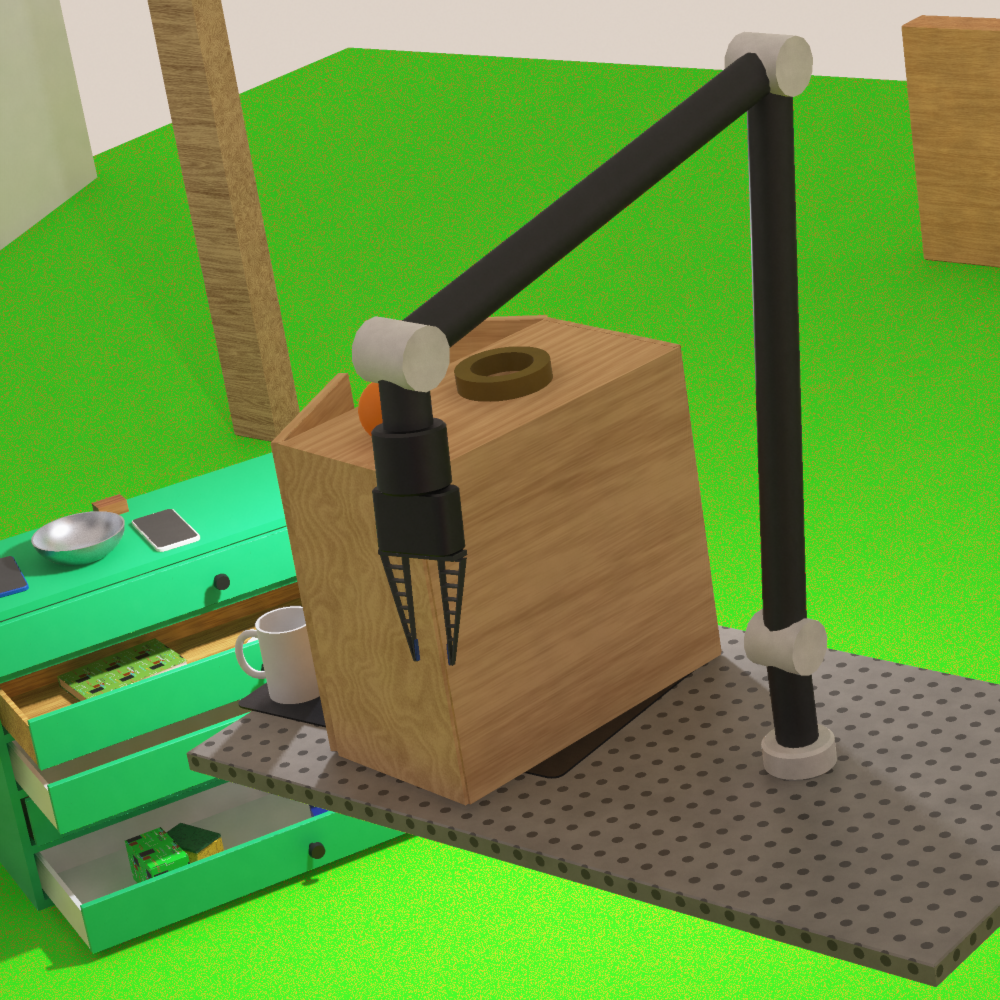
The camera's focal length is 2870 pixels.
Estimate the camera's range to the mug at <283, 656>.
Approximately 359 cm
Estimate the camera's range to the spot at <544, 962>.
Approximately 430 cm
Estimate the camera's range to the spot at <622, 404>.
Approximately 335 cm
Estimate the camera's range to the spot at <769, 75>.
Approximately 299 cm
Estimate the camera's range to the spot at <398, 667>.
Approximately 330 cm
